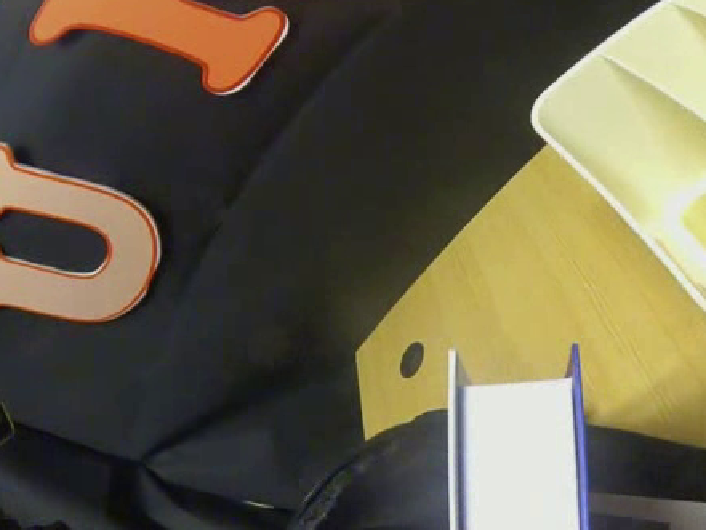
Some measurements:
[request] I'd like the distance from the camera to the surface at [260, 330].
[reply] 77.2 cm.
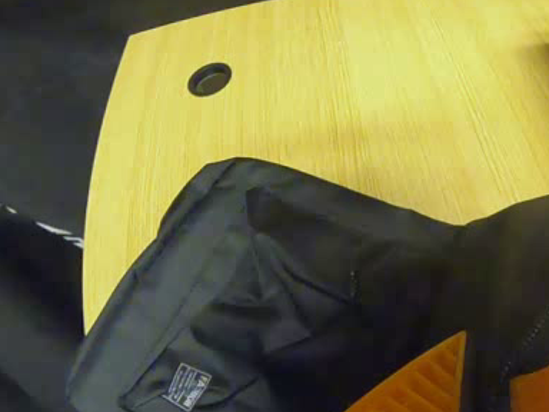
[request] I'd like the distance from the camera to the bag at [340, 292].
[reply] 31.4 cm.
